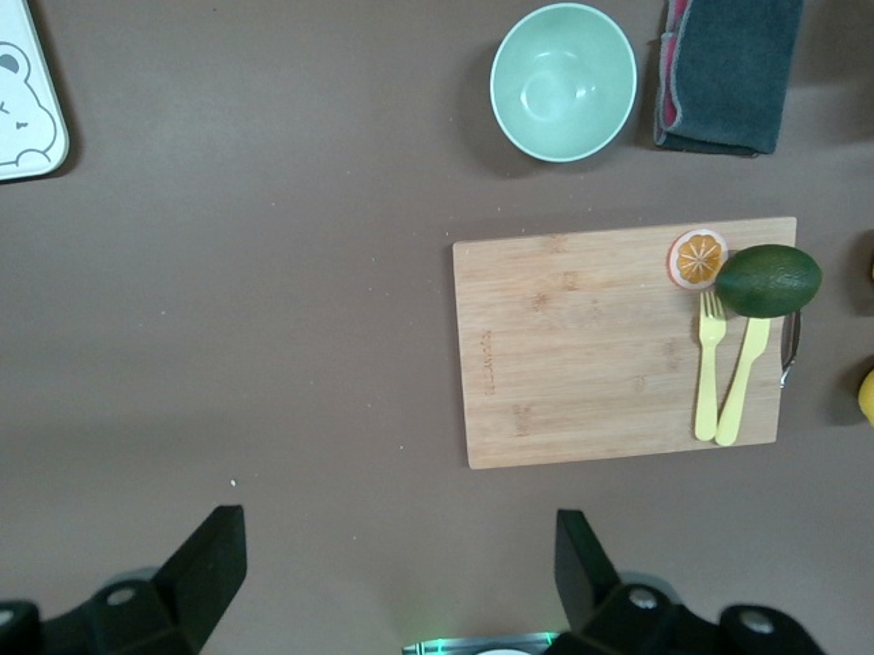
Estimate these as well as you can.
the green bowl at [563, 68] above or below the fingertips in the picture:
above
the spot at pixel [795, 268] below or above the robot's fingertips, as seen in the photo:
above
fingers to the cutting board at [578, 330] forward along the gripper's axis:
36.0 cm
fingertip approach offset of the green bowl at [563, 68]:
32.4 cm
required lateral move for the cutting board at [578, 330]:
right
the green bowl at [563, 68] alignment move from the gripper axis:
12.1 cm to the right, 25.1 cm up
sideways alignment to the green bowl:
12.1 cm to the right
